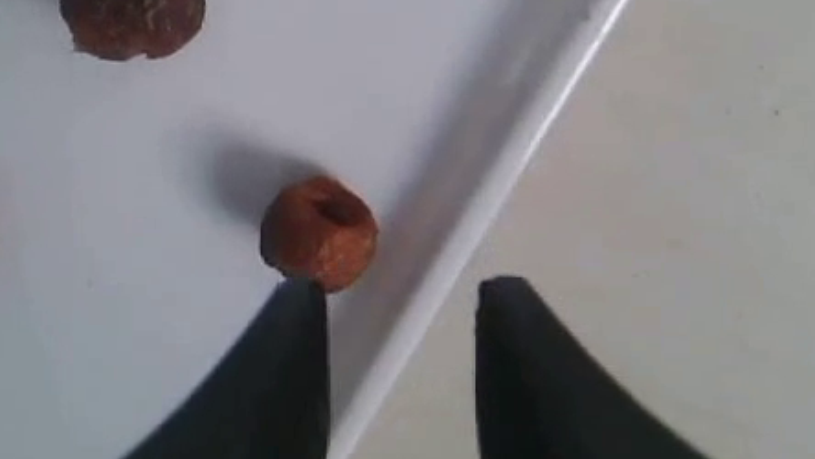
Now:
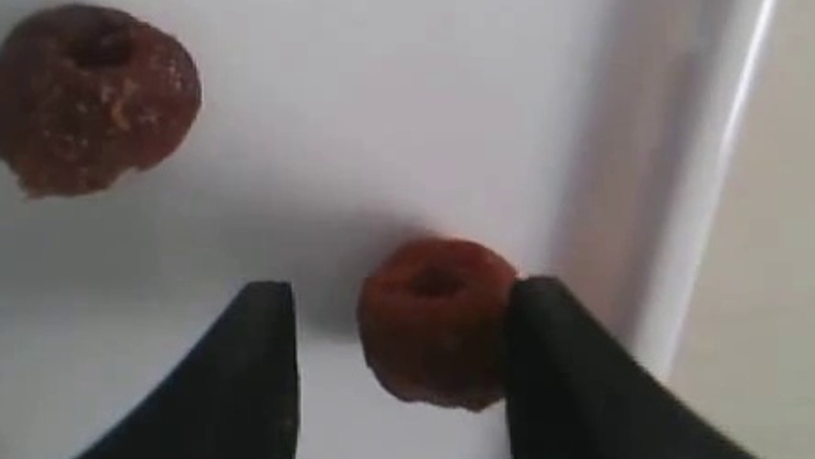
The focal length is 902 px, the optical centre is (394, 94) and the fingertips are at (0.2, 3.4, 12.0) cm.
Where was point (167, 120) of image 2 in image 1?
[177, 32]
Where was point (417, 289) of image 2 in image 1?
[321, 209]
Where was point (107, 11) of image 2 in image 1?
out of view
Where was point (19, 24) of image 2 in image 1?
out of view
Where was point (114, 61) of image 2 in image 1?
out of view
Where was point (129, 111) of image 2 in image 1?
[156, 18]
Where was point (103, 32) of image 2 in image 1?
out of view
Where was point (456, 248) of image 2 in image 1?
[346, 193]
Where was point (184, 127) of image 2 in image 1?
[185, 40]
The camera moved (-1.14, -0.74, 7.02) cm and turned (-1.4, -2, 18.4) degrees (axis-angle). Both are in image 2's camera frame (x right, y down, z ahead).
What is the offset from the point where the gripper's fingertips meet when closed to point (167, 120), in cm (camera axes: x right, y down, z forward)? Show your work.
Same point in image 1: (177, 32)
Lens distortion: small
With the camera's turn undone = (177, 32) rotated by (1.4, 2, -18.4) degrees = (197, 77)
Parallax in y = 77 - 120 = -43 px
Pixels from centre = 77 - 94 = -17 px
Depth = (focal length * move down - pixels from centre * move ahead) / parallax = (902 * (-0.74) - (-17) * 7.02) / (-43) = (-667.48 - (-119.34)) / (-43) = -548.14 / (-43) = 12.7 cm
Right of the camera = (x - centre x) * depth / focal length = (167 - 394) * 12.7 / 902 = -3.2 cm
Down from the camera = (y - centre y) * depth / focal length = (120 - 94) * 12.7 / 902 = 0.4 cm
From the fingertips = (right, down, depth) - fingertips = (-3.2, 0.4, 12.7) - (0.2, 3.4, 12.0) = (-3.4, -3.0, 0.7) cm
Is that point where the fingertips would close? no
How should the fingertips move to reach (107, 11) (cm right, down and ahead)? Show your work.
Same point in image 1: out of view, so can't triangulate
Estimated depth ≈ 12.5 cm
Right of the camera = (x - centre x) * depth / focal length = (107 - 394) * 12.5 / 902 = -4.0 cm
Down from the camera = (y - centre y) * depth / focal length = (11 - 94) * 12.5 / 902 = -1.2 cm
From the fingertips = (right, down, depth) - fingertips = (-4.0, -1.2, 12.5) - (0.2, 3.4, 12.0) = (-4.2, -4.6, 0.5) cm
Is that point where the fingertips would close? no
